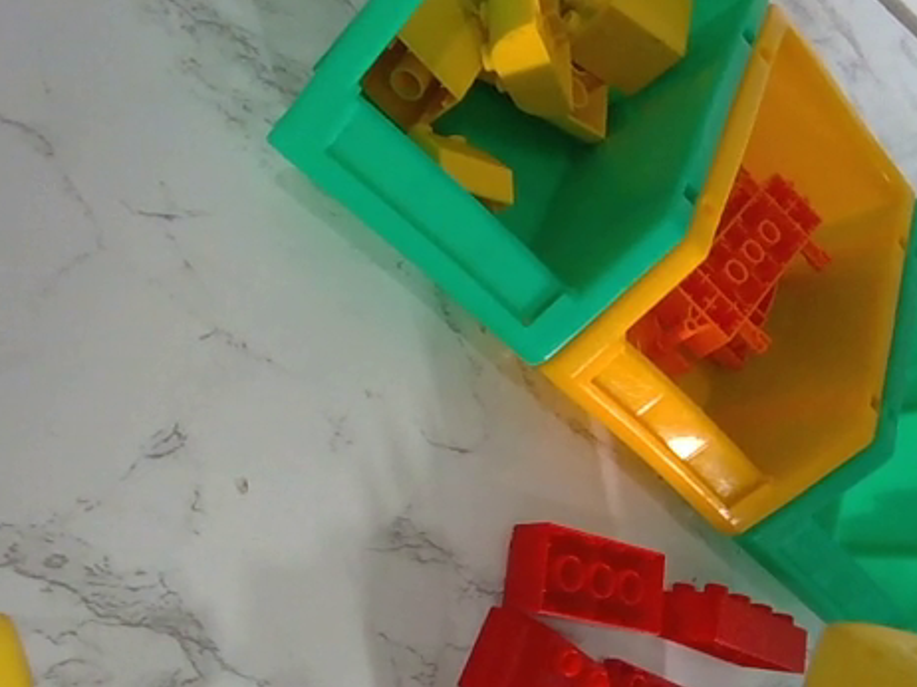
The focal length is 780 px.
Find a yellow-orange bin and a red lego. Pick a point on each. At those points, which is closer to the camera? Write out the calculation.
Yellow-orange bin: pixel (743, 439), depth ≈ 33.6 cm
Red lego: pixel (572, 574), depth ≈ 28.4 cm
Compare the depths: 28.4 < 33.6
Answer: red lego
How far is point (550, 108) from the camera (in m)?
0.300
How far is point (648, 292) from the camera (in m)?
0.262
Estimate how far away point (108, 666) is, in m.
0.212
